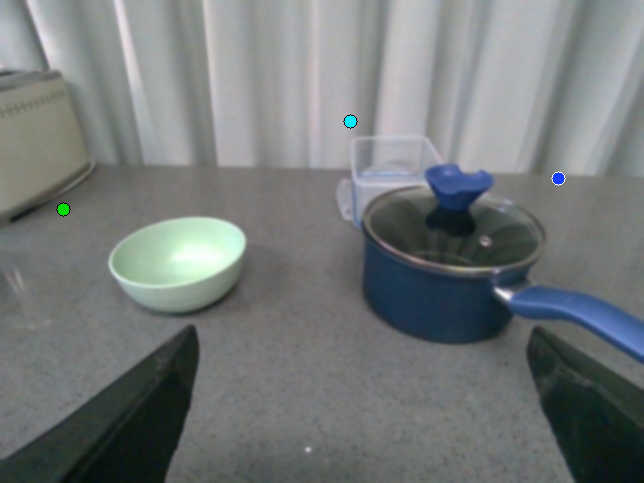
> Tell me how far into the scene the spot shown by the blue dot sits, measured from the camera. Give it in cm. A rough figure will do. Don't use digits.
Seventy-two centimetres.
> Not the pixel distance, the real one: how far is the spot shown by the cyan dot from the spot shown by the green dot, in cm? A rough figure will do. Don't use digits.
Forty-nine centimetres.
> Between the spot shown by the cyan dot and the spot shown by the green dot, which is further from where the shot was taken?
The spot shown by the cyan dot.
